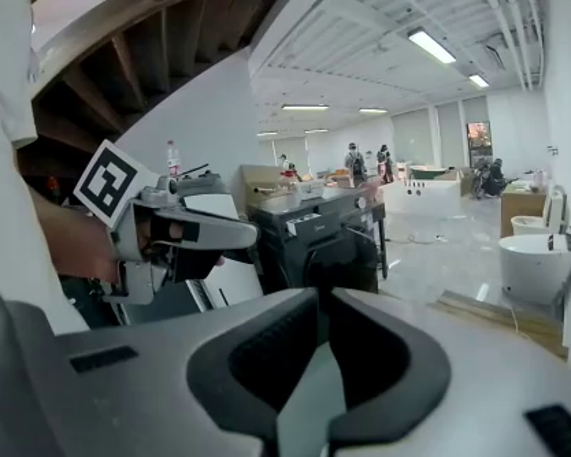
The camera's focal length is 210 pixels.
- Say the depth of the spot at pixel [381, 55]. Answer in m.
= 2.22
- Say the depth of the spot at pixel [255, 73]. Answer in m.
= 2.30
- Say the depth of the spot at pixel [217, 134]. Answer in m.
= 1.99
